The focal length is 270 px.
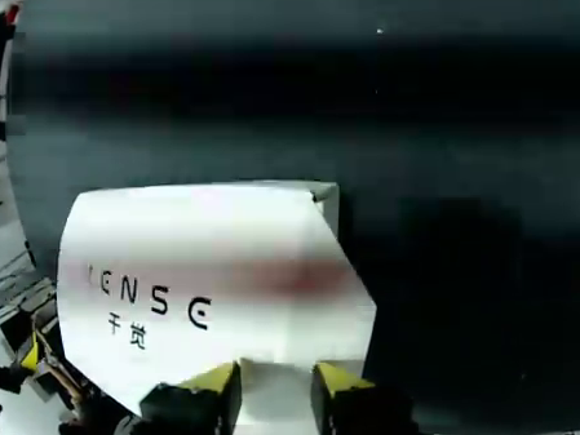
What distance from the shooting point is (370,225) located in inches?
5.67

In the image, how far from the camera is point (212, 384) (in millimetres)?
75

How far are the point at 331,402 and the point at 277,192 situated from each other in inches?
3.18

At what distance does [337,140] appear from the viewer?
138 millimetres

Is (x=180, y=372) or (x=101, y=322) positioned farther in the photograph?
(x=101, y=322)

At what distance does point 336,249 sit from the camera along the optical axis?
0.105 m

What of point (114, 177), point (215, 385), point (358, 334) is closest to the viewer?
point (215, 385)

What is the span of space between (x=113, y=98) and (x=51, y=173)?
0.196m

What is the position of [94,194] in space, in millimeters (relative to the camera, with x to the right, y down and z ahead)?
(-140, -23, 160)

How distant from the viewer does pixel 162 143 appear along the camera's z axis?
178mm

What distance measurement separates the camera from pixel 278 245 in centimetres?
10.6

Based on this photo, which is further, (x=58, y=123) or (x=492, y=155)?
(x=58, y=123)

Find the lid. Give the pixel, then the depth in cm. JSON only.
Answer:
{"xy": [207, 284], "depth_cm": 11.2}

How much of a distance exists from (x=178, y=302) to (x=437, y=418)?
0.758 ft

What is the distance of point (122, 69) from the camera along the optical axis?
0.565 ft

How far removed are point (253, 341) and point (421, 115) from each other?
0.132m

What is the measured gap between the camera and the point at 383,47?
4.46 inches

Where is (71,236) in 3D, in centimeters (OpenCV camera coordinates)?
(-16.8, 0.8, 16.0)
